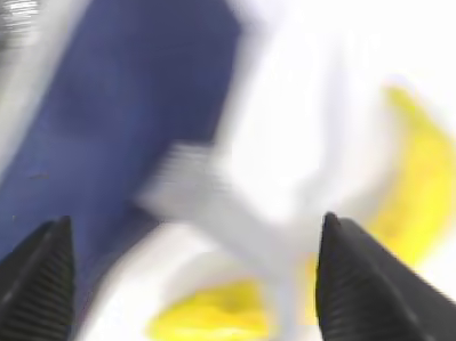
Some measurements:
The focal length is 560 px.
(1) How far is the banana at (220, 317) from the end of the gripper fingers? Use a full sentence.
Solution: The distance from the fingertips to the banana at (220, 317) is 9.1 in.
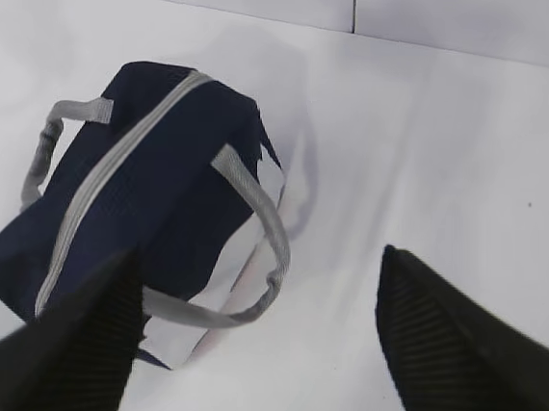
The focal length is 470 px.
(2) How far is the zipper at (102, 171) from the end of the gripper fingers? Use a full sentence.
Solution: The distance from the fingertips to the zipper at (102, 171) is 7.9 in.
